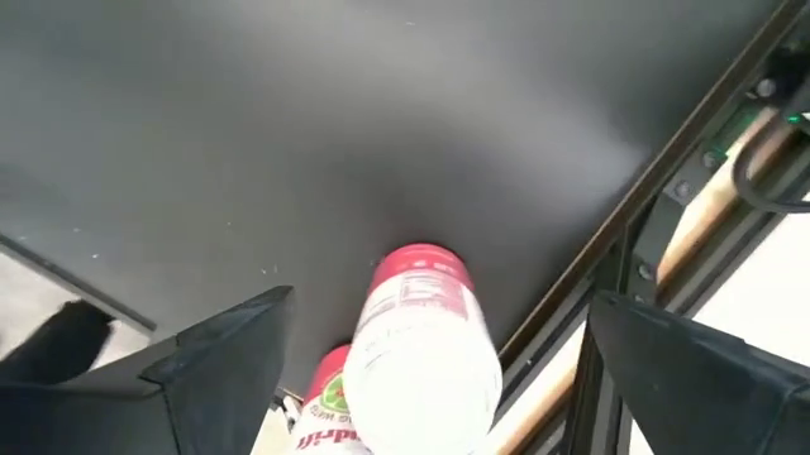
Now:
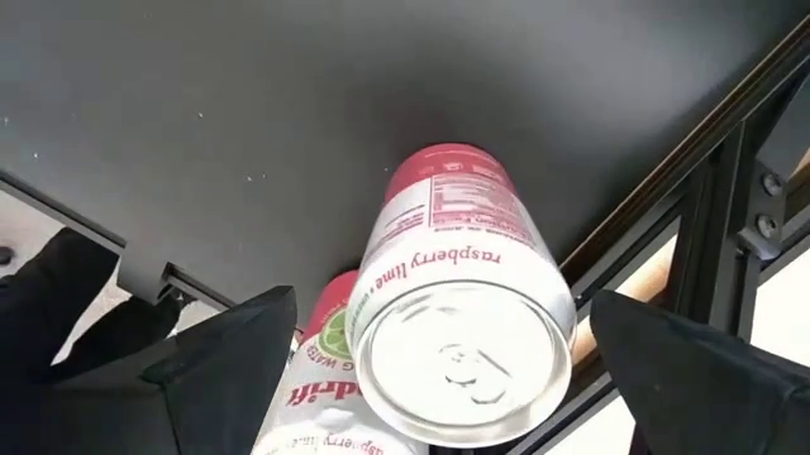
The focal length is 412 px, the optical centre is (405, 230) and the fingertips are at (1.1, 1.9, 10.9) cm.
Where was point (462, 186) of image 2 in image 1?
[424, 280]
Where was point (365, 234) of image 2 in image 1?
[355, 316]
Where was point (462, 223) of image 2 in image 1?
[424, 304]
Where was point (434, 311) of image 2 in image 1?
[404, 370]
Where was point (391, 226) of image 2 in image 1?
[373, 310]
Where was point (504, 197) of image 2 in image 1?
[453, 288]
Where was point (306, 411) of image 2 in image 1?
[312, 451]
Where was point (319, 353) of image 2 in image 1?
[320, 410]
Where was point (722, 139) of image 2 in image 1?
[615, 238]
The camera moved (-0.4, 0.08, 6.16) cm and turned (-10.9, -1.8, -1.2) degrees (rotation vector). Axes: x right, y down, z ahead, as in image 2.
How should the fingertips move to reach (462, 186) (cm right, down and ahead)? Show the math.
In image 1: (424, 280)
Lens distortion: small
Without the rotation = (424, 280) rotated by (10.9, 1.8, 1.2) degrees = (437, 202)
Parallax in x = 437 - 462 = -25 px
Pixels from centre = 437 - 405 = 32 px
Depth = (focal length * move right - pixels from centre * move ahead) / parallax = (412 * (-0.4) - 32 * 6.16) / (-25) = (-164.8 - 197.12) / (-25) = -361.92 / (-25) = 14.5 cm
Right of the camera = (x - centre x) * depth / focal length = (462 - 405) * 14.5 / 412 = 2.0 cm
Down from the camera = (y - centre y) * depth / focal length = (186 - 230) * 14.5 / 412 = -1.5 cm
Offset = (right, down, depth) - fingertips = (2.0, -1.5, 14.5) - (1.1, 1.9, 10.9) = (0.9, -3.4, 3.6) cm
Would the fingertips close on that exact spot? no
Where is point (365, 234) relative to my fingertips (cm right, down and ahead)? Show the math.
In image 1: (355, 316)
Lens distortion: small
Without the rotation = (355, 316) rotated by (10.9, 1.8, 1.2) degrees = (368, 235)
Parallax in x = 368 - 365 = 3 px, too small to triangulate
Depth by eye: about 23.2 cm
Right of the camera = (x - centre x) * depth / focal length = (365 - 405) * 23.2 / 412 = -2.3 cm
Down from the camera = (y - centre y) * depth / focal length = (234 - 230) * 23.2 / 412 = 0.2 cm
Offset = (right, down, depth) - fingertips = (-2.3, 0.2, 23.2) - (1.1, 1.9, 10.9) = (-3.4, -1.7, 12.3) cm
Would the fingertips close on that exact spot? no
